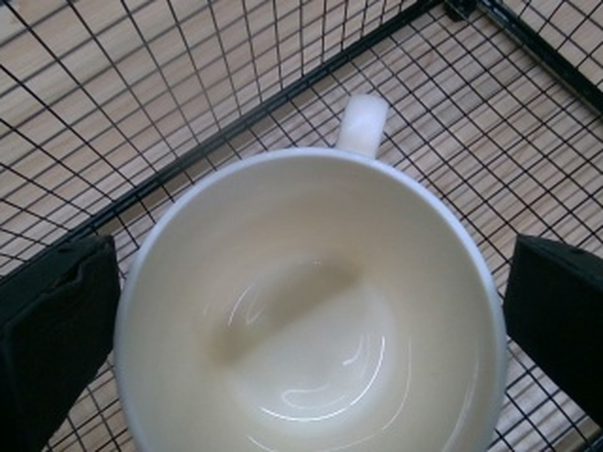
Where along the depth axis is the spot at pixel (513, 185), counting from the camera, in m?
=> about 0.200 m
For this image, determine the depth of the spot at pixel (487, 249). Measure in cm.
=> about 19.2 cm
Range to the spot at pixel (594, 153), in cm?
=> about 20.4 cm
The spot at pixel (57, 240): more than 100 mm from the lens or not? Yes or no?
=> yes
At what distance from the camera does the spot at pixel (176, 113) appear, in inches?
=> about 8.2 in
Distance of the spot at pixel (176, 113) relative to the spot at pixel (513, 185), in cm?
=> about 17.0 cm
